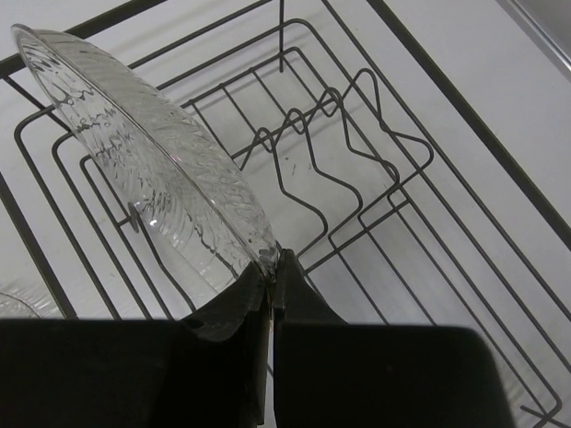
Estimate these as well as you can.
Question: How far does the camera sit from the divider prongs at [309, 169]?
Answer: ~31.7 centimeters.

Question: Which is closer: the spot at [502, 206], the spot at [234, 202]?
Answer: The spot at [234, 202].

Question: The spot at [411, 267] is less than 10 centimeters from camera, true?
Answer: No.

Question: Which of the spot at [261, 300] or the spot at [385, 16] is the shorter distance from the camera?
Answer: The spot at [261, 300].

Question: Camera-to-spot at [361, 249] range?
Answer: ~30.3 centimeters.

